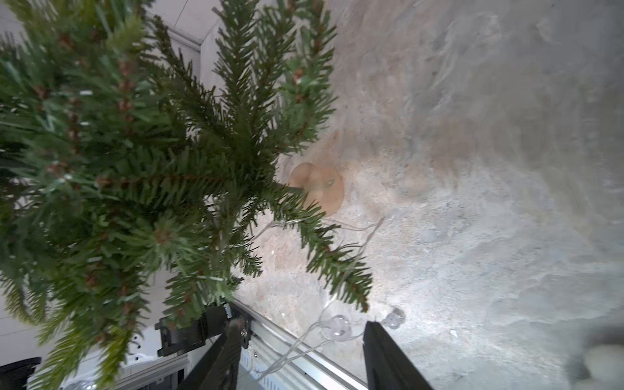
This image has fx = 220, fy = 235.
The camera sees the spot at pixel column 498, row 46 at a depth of 0.205 metres.
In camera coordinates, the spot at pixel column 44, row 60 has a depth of 0.090 metres.
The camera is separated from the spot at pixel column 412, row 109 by 0.258 metres.
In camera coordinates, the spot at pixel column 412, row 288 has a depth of 0.255 metres.
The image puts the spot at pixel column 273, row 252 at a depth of 0.442 metres.
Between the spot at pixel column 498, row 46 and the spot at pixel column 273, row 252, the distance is 0.408 metres.
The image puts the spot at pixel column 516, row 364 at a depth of 0.192 metres.
